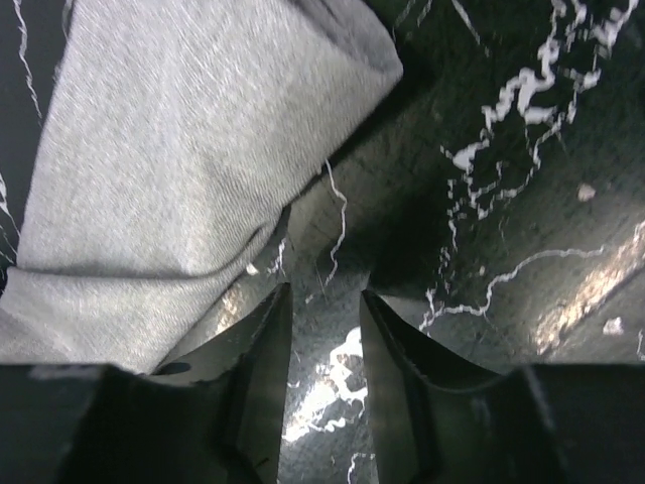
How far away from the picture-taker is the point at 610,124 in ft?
0.362

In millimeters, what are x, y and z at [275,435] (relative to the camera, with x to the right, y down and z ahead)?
(-16, 58, 120)

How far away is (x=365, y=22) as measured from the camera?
118mm

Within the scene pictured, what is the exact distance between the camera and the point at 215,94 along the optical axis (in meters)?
0.112

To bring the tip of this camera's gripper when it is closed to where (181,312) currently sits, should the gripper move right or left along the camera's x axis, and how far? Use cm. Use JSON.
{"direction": "left", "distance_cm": 5.8}

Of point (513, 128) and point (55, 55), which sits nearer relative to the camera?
point (513, 128)

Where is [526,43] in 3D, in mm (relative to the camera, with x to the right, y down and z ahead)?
(56, -57, 109)

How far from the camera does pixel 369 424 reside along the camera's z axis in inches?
7.32

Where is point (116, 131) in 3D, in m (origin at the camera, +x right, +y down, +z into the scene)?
(-0.079, -0.043, 0.146)

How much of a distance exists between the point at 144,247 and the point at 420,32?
0.130m

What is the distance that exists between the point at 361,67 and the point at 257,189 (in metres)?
0.048

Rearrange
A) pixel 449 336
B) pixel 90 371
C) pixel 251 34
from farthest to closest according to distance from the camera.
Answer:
pixel 449 336 → pixel 251 34 → pixel 90 371

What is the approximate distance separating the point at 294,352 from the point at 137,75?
0.128 metres

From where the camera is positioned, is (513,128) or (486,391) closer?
(486,391)

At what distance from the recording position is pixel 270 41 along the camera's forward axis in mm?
104

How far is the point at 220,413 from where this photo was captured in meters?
0.060

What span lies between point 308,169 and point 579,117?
0.268 feet

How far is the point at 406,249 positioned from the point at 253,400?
83 millimetres

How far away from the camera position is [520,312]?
5.53 inches

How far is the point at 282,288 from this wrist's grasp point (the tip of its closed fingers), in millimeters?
16

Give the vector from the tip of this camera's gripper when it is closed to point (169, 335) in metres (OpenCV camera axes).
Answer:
(-0.067, 0.020, 0.024)

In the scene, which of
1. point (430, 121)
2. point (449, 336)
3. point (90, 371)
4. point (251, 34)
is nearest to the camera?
point (90, 371)

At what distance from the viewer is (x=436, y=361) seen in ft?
0.263

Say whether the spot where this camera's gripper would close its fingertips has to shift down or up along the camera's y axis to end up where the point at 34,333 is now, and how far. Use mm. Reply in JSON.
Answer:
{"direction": "down", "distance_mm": 27}

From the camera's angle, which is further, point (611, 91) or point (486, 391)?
point (611, 91)

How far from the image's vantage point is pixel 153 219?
155mm

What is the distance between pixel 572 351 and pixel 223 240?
0.131m
